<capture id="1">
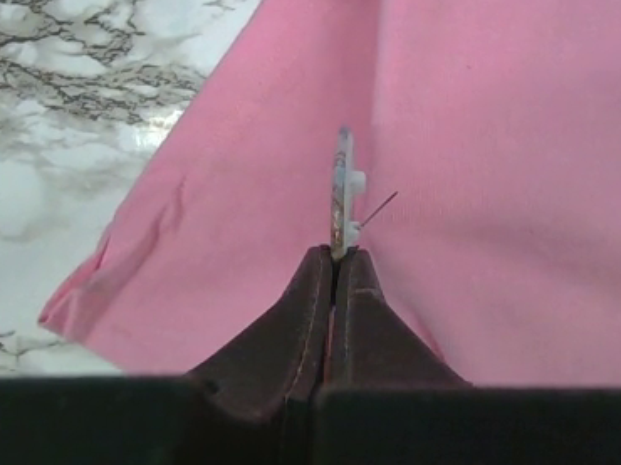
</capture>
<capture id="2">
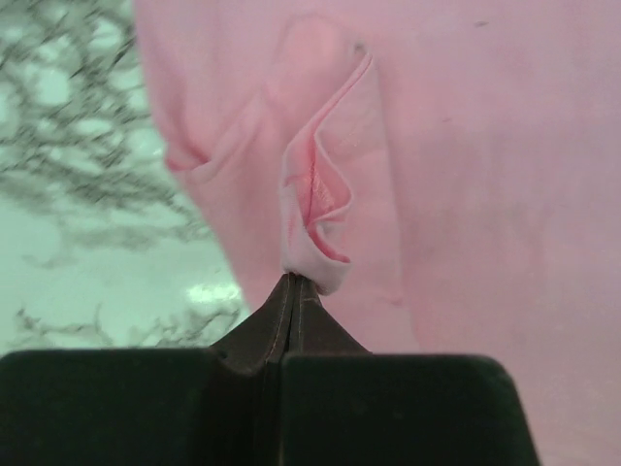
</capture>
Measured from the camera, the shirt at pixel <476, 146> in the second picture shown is 20.1 cm away.
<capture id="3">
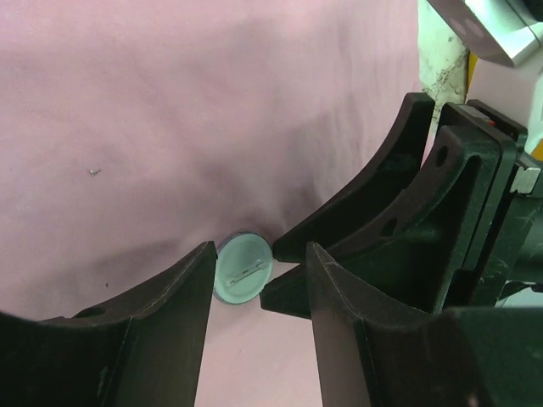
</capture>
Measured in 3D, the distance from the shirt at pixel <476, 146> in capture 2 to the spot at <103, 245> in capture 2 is 22.4 cm.
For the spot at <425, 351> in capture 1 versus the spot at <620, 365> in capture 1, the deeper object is the spot at <620, 365> in capture 1.
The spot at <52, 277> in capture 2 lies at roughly 24.0 cm from the camera.
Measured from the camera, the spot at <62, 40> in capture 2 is 21.0 cm away.
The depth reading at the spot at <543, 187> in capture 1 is 21.8 cm.
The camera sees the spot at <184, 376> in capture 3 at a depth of 9.8 cm.
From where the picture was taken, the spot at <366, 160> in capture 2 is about 20.1 cm away.
